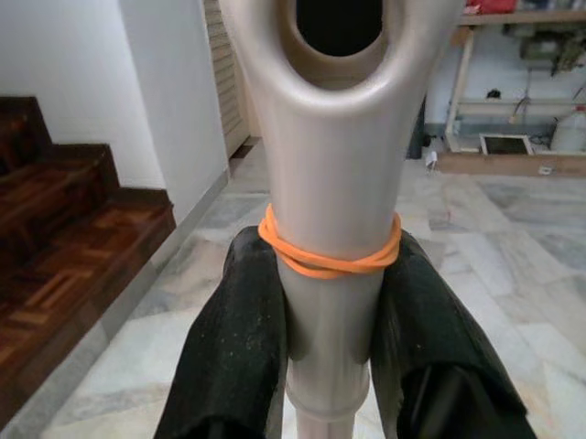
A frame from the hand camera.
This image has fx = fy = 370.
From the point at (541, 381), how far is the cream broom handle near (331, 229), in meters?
1.107 m
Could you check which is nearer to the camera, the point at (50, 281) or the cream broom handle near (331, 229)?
the cream broom handle near (331, 229)
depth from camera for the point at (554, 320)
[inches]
41.5 in
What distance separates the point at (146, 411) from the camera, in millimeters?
897 mm
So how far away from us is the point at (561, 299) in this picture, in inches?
44.1 in
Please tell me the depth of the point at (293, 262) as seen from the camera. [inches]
2.6 in
